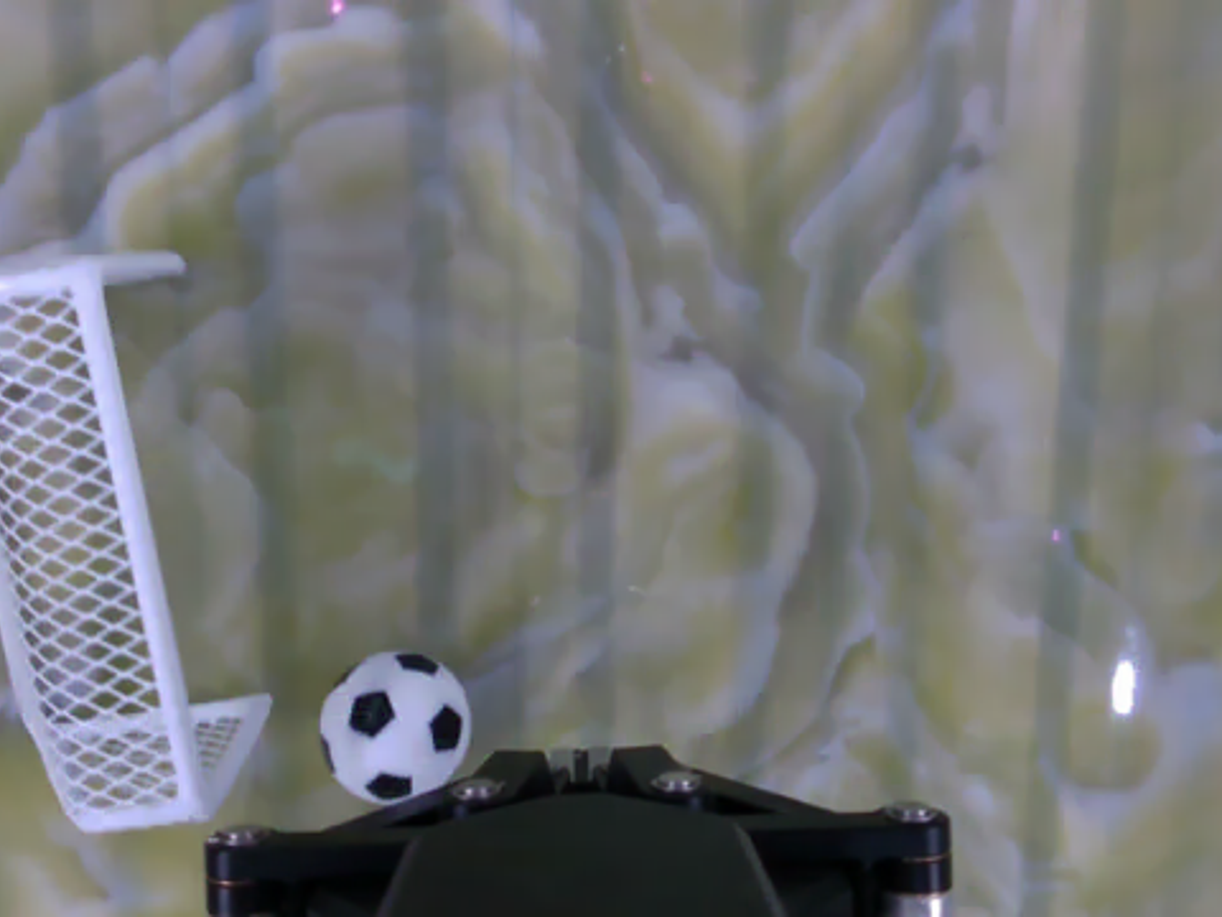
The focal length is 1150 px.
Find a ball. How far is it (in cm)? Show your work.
Pixel: (398, 724)
Opposite edges: (322, 728), (469, 728)
Apparent size = 469 - 322 = 147 px
Real size ≈ 3.4 cm
Distance from the camera = focal length * real size / apparent size = 1150 * 3.4 / 147 = 26.6 cm
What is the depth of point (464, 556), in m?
0.286
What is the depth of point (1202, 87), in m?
0.271
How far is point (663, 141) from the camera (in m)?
0.272
